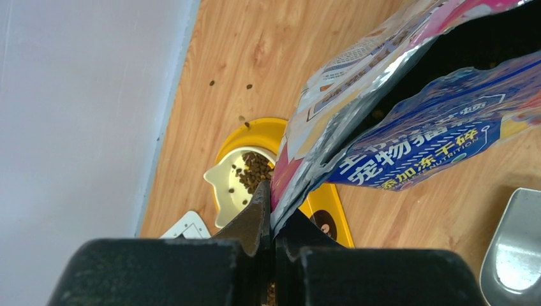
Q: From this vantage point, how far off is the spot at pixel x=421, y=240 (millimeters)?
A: 348 mm
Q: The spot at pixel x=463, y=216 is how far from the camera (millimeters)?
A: 327 mm
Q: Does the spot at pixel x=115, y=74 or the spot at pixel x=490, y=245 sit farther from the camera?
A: the spot at pixel x=115, y=74
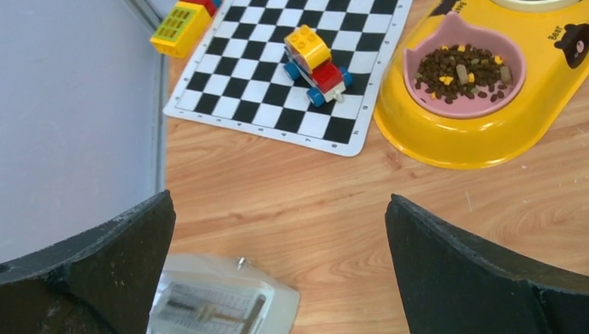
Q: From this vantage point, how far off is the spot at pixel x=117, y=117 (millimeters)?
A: 557 mm
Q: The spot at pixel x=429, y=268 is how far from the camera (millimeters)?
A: 108 mm
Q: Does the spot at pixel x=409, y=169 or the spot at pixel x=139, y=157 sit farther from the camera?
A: the spot at pixel x=139, y=157
